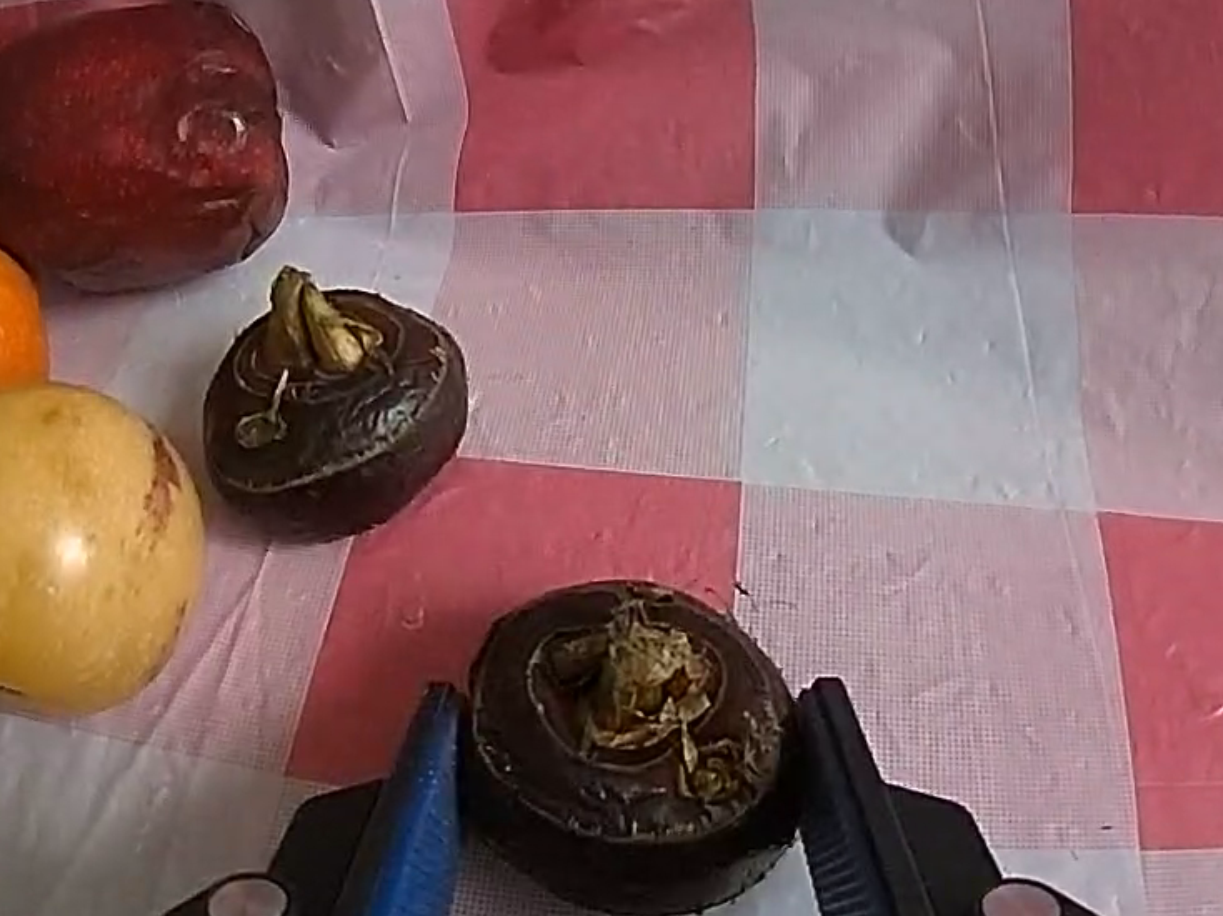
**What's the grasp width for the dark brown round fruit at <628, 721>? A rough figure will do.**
approx. 3 cm

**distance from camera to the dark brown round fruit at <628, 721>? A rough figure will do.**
approx. 10 cm

